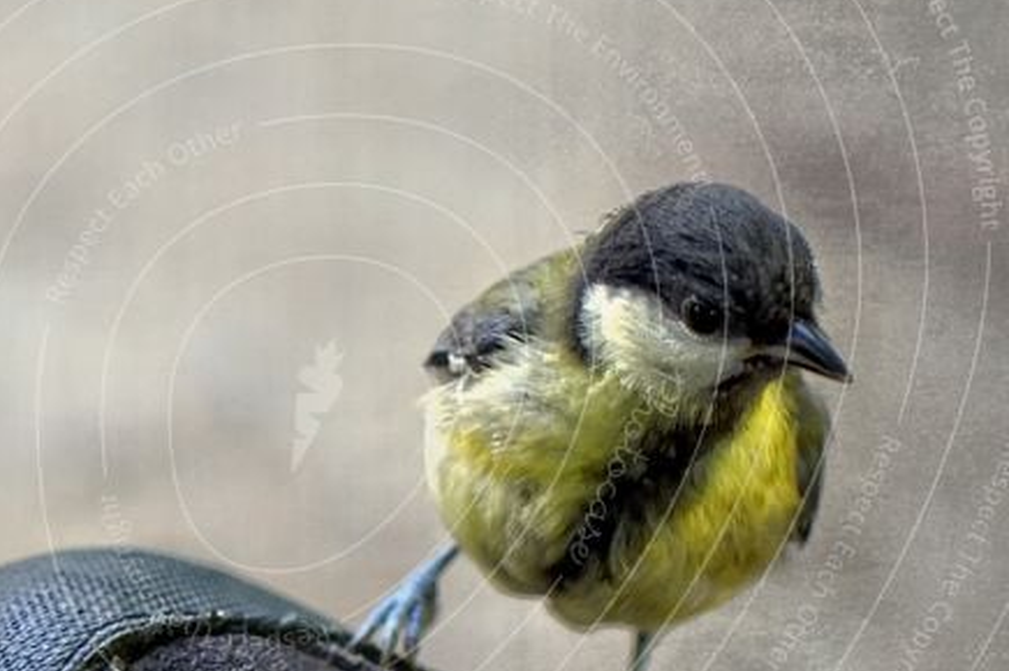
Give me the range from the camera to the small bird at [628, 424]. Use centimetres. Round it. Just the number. 40
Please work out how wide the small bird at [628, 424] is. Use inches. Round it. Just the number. 2
